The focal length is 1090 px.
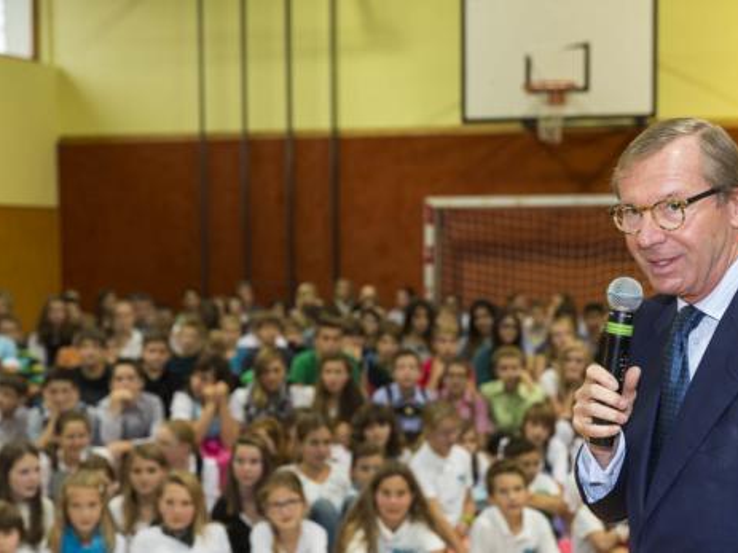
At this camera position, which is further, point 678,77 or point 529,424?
point 678,77

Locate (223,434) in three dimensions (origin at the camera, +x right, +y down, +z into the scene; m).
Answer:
(-0.87, 0.95, 6.57)

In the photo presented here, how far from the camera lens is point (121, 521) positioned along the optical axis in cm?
523

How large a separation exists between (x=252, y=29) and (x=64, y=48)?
2.44 meters

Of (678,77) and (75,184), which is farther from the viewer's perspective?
(75,184)

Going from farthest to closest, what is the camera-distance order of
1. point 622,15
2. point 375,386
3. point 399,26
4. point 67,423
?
point 399,26
point 622,15
point 375,386
point 67,423

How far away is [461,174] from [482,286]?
1.28 m

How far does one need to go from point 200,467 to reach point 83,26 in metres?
8.51

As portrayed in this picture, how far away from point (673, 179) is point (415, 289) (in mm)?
10758

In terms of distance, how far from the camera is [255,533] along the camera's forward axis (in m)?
5.03

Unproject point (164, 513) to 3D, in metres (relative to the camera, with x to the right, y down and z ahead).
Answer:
(-0.91, 1.06, 4.90)

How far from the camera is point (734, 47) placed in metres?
11.2

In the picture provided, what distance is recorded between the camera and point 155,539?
489 centimetres

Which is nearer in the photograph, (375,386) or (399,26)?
(375,386)

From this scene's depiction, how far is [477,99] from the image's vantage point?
427 inches

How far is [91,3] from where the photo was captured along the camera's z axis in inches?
523

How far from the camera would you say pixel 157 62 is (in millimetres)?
13045

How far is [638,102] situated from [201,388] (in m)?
5.61

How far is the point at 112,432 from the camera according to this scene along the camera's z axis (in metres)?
6.49

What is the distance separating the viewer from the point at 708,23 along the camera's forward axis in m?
11.3

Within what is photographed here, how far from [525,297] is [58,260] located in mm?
5891

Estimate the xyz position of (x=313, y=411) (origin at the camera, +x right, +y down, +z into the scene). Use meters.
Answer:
(-0.30, 0.74, 5.97)

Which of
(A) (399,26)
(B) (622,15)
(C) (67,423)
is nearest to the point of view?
(C) (67,423)
